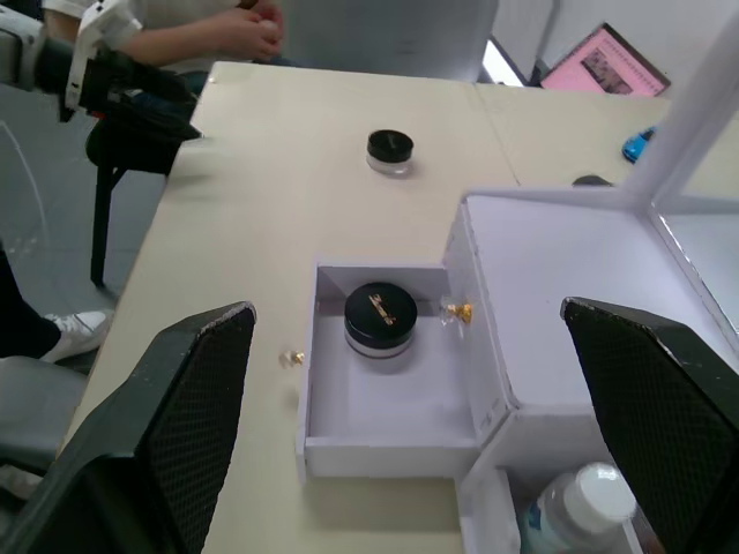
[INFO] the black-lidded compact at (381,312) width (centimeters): 4.9
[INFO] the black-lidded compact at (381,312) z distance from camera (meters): 0.320
